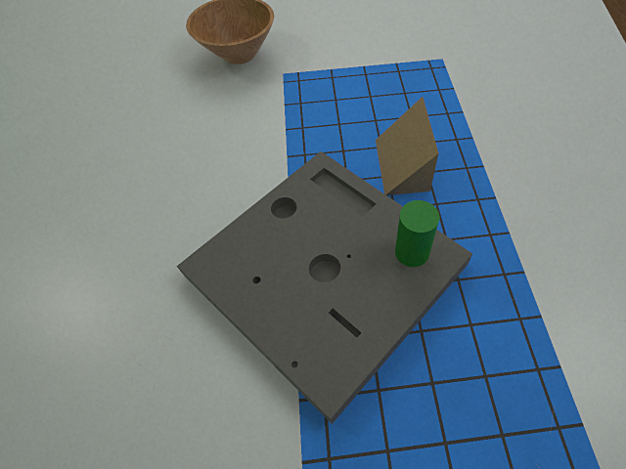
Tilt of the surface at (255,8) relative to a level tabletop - 59°
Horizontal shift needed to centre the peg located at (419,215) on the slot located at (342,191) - 3.7 inches
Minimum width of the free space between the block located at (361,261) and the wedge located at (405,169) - 0.5 inches
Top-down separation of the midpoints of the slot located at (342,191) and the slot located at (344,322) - 5.3 inches
